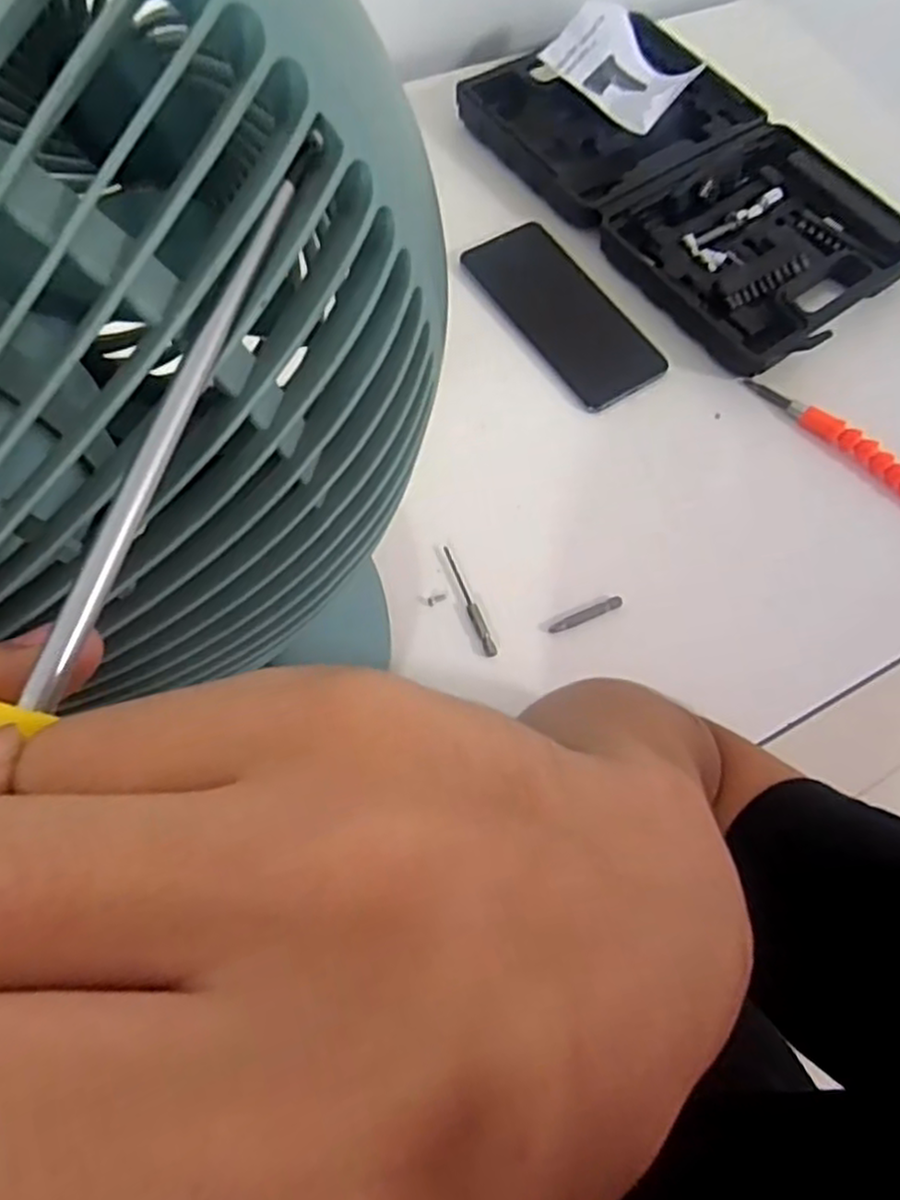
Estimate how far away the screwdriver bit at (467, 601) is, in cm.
44.2
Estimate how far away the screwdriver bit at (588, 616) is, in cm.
44.5
